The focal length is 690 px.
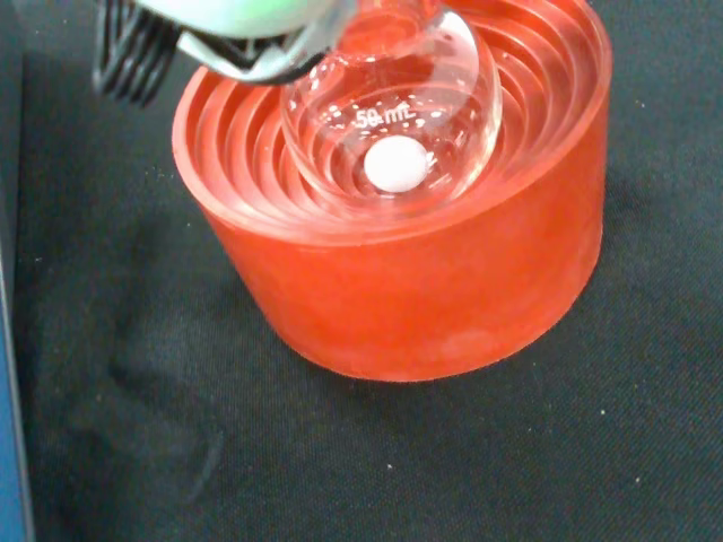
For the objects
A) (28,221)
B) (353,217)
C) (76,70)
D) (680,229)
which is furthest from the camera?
(76,70)

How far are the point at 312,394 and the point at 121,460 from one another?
0.047 m

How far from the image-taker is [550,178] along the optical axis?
0.124 m

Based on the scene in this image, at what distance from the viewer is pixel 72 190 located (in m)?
0.230

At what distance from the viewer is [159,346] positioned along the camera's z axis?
180 millimetres

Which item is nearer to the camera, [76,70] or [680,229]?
[680,229]

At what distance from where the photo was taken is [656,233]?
0.170 meters

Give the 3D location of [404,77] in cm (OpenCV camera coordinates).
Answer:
(0.8, -4.0, 14.3)

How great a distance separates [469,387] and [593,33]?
0.079 metres

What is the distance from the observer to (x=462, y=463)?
0.144m

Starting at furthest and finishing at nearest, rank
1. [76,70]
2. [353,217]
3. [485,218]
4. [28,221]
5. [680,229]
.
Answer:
[76,70]
[28,221]
[680,229]
[353,217]
[485,218]

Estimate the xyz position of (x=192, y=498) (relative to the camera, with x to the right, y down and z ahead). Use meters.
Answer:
(-0.037, 0.049, 0.151)

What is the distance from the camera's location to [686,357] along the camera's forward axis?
0.486 feet

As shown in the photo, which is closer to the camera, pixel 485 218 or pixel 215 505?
pixel 485 218

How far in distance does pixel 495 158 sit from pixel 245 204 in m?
0.053

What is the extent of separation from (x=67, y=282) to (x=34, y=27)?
16.8cm

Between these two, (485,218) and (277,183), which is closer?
(485,218)

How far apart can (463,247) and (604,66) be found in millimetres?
46

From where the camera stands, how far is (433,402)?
154mm

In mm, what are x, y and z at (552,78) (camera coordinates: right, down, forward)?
(40, -42, 149)

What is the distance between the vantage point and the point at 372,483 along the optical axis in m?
0.145

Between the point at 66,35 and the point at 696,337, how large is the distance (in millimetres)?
275

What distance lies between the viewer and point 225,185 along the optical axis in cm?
14.5
